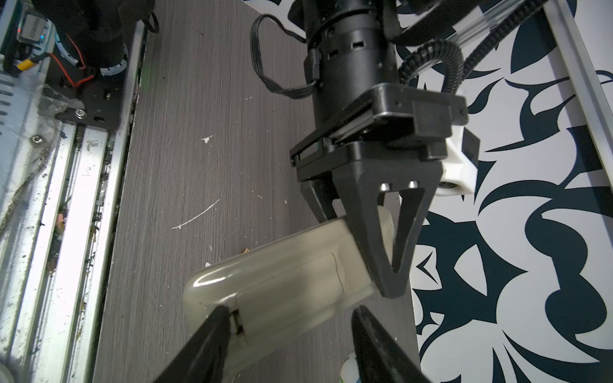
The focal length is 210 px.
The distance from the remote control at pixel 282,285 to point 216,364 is 1.8 in.
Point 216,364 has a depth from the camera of 2.6 in.
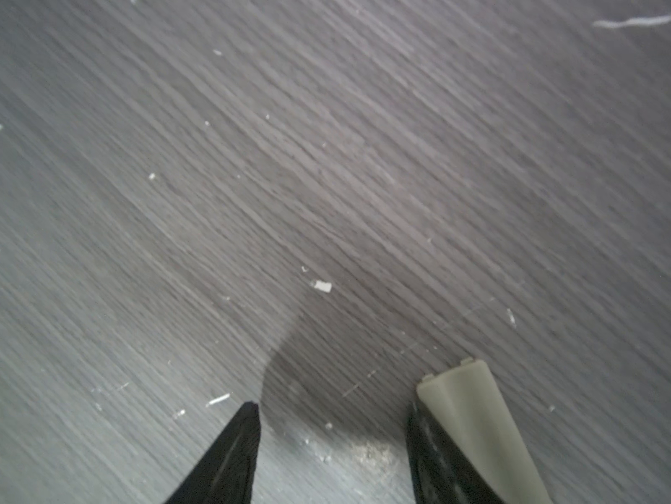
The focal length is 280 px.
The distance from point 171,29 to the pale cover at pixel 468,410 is 6.2 in.
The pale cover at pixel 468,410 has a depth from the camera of 3.6 in.
